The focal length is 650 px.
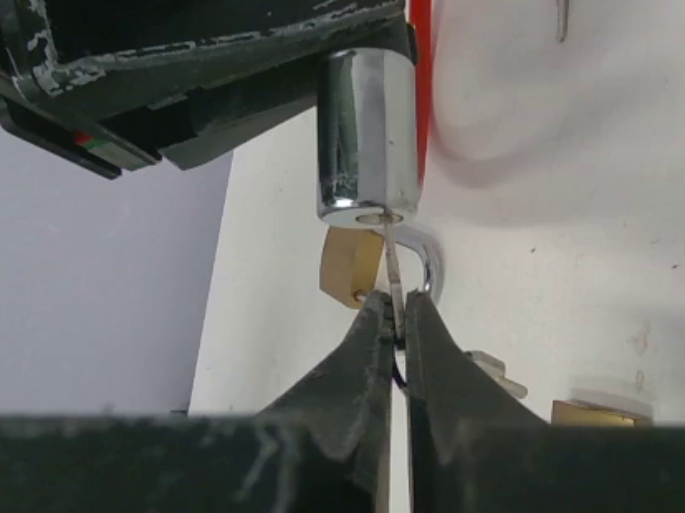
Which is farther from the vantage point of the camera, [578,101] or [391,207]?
[578,101]

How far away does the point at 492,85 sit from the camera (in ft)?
1.002

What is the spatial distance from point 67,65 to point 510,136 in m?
0.200

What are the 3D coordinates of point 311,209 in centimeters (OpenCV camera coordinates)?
(-2.2, -3.5, 48.3)

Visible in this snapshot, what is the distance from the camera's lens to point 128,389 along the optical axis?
0.767 metres

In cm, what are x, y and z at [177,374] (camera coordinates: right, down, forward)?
(-19.2, 13.9, 78.9)

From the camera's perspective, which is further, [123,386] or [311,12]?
[123,386]

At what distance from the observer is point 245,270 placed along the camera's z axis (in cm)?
60.4

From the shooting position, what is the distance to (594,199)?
0.775 feet

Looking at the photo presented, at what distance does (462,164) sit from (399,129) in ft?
0.551

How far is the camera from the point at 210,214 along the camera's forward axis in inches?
30.98

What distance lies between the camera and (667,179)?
208 mm

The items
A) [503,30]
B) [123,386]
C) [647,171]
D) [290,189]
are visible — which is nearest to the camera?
[647,171]

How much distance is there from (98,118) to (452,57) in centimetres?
22.9

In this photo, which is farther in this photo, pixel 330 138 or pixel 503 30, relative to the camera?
pixel 503 30

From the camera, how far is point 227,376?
1.990 feet

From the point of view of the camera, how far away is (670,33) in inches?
8.43

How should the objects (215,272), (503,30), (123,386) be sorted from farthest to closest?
(123,386), (215,272), (503,30)

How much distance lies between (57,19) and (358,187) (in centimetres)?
7.5

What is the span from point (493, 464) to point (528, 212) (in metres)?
0.249

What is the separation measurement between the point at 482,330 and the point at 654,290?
9.2 centimetres

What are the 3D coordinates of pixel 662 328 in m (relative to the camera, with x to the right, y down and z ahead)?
(0.105, 0.024, 0.202)

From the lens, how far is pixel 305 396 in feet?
0.291
